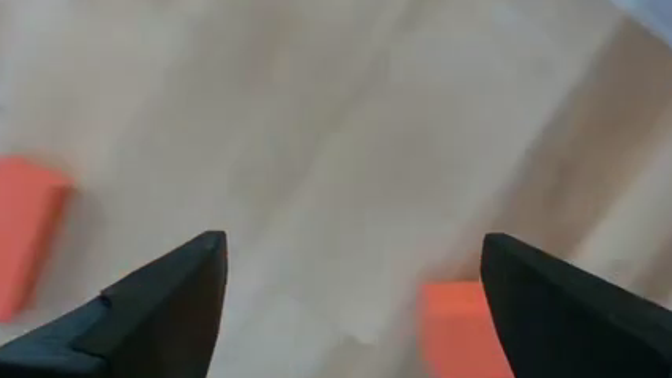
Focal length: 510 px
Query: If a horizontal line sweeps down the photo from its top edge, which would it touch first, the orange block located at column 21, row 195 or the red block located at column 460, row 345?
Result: the orange block
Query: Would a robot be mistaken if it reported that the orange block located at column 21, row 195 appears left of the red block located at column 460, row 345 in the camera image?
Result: no
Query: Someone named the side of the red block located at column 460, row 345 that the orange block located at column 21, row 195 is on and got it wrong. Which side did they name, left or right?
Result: right
